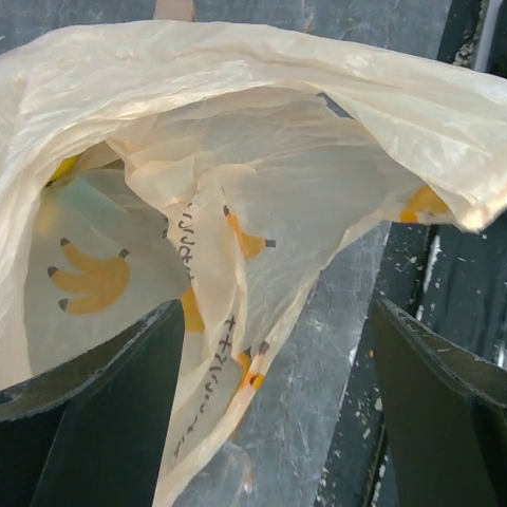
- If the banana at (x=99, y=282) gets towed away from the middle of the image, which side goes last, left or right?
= right
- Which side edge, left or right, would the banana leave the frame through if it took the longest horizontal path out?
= right
